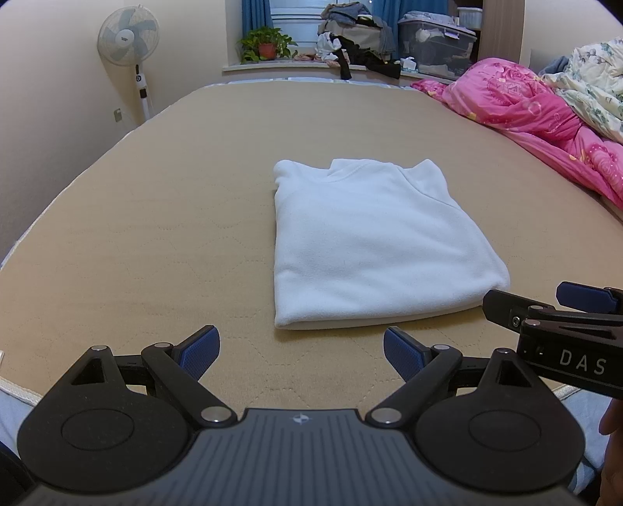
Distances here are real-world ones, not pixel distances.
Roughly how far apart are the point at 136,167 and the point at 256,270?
412mm

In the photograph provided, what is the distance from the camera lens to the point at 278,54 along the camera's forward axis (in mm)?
1810

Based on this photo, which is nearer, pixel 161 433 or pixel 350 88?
pixel 161 433

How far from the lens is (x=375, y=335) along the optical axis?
0.238 meters

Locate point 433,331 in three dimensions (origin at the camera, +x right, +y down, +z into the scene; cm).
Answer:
(11.7, 6.5, 23.8)

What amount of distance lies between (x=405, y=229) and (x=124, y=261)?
32.6 centimetres

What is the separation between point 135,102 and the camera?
5.078ft

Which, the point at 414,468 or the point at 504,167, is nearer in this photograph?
the point at 414,468

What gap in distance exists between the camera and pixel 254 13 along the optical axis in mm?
1681

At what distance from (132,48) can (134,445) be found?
1.998 metres

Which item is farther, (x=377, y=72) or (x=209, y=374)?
(x=377, y=72)

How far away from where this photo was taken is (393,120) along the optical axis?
735mm

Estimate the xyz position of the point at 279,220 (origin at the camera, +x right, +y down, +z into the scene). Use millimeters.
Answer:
(-26, -42, 313)

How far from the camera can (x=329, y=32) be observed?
5.030 ft

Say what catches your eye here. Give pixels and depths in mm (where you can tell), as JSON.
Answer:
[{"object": "white fleece garment", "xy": [373, 242], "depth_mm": 280}, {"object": "floral blanket", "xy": [591, 77]}, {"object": "potted plant", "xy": [266, 42], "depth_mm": 1713}, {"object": "pink quilt", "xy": [544, 116]}, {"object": "storage bin", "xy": [436, 50], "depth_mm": 1489}, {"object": "standing fan", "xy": [128, 42], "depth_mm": 1113}]

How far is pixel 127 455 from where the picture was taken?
4.0cm

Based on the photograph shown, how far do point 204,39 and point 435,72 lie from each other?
63.62 inches

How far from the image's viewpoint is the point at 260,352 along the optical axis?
0.745 ft
